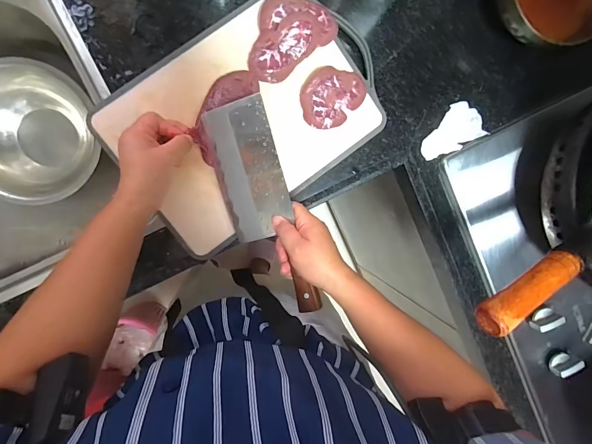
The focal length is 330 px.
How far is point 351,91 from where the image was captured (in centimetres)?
45.2

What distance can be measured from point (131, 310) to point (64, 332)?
93.6 centimetres

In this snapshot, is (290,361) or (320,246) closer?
(290,361)

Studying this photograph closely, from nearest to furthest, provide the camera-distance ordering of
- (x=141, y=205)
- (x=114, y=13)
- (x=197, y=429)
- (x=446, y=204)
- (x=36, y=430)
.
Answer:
(x=197, y=429), (x=36, y=430), (x=141, y=205), (x=114, y=13), (x=446, y=204)

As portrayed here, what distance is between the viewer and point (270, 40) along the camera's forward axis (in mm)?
425

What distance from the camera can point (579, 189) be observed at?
41.2 centimetres

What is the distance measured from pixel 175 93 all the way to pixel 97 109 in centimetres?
9.9

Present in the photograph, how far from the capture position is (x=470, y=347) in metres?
0.567

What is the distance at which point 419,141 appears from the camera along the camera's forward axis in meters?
0.505

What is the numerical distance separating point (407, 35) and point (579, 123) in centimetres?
26.2

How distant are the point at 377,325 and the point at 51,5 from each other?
1.828 feet

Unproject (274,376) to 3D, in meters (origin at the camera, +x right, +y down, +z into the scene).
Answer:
(-0.016, 0.117, 0.251)

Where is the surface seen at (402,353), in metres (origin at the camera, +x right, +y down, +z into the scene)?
(0.117, 0.144, 0.364)

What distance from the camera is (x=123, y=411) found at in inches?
8.86

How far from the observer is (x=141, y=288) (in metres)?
0.455

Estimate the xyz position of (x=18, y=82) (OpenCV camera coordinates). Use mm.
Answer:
(-450, -226, 538)

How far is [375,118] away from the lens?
465mm

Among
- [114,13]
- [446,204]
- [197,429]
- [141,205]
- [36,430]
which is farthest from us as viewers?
[446,204]

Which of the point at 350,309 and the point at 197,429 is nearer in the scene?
the point at 197,429

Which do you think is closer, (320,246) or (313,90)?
(320,246)

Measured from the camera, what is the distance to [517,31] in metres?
0.461

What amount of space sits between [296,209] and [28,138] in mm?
543

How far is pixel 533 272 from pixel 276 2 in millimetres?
451
